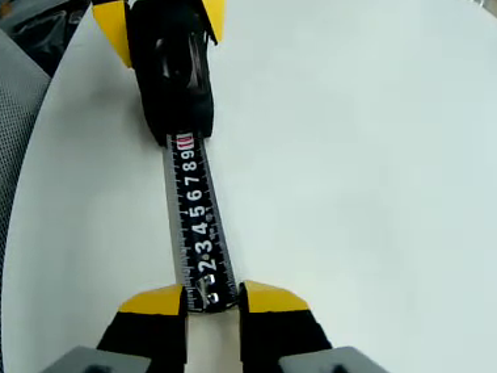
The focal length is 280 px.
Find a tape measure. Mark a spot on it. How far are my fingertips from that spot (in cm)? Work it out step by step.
Where the fingertips would meet: at (225, 282), depth ≈ 12.5 cm
Tape measure: at (203, 262), depth ≈ 12.2 cm
Forward = object depth - fingertip depth = 12.2 - 12.5 = -0.3 cm
Right of the fingertips ≈ -1.0 cm
Down from the fingertips ≈ -1.2 cm
Total distance = sqrt(forward^2 + right^2 + down^2) = sqrt((-0.3)^2 + (-1.0)^2 + (-1.2)^2) = 1.6 cm
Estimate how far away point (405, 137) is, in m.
0.179
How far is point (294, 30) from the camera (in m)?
0.284
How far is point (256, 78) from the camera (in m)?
0.229
